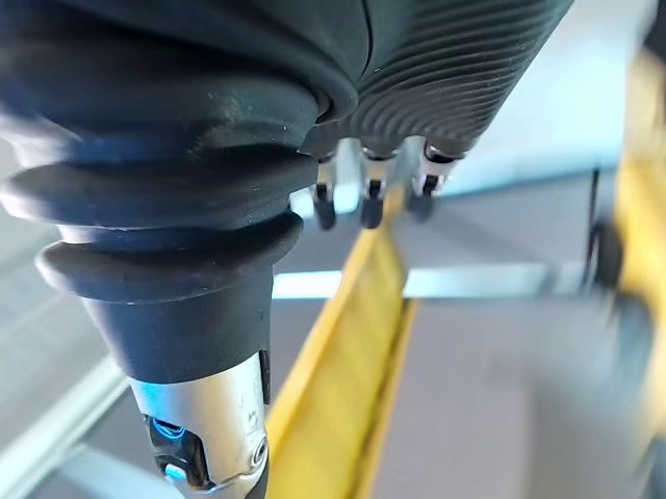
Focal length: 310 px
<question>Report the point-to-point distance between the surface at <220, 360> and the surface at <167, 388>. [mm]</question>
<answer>Estimated: 15 millimetres.</answer>
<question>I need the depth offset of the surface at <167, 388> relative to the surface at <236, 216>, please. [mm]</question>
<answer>It's 21 millimetres farther away.</answer>
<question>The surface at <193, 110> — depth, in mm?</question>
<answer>Maybe 50 millimetres.</answer>
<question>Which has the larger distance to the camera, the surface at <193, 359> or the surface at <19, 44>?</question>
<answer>The surface at <193, 359> is more distant.</answer>
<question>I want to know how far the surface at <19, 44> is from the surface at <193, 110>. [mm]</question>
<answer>It's about 25 millimetres.</answer>
